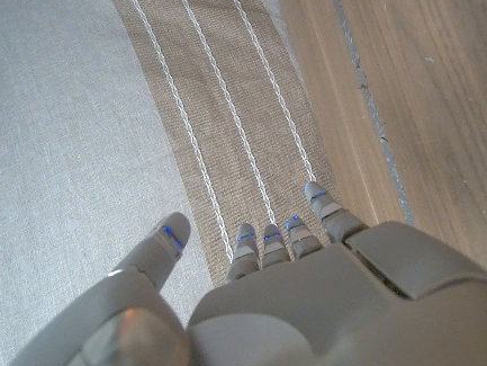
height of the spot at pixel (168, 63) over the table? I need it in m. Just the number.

0.278

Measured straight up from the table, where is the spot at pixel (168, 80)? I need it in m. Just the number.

0.287

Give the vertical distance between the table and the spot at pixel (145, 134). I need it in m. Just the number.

0.365

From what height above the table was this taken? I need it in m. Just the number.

0.127

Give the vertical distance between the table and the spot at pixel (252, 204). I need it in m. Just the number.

0.176

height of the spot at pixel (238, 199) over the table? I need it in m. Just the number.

0.201

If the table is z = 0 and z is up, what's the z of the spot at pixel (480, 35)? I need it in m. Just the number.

0.000

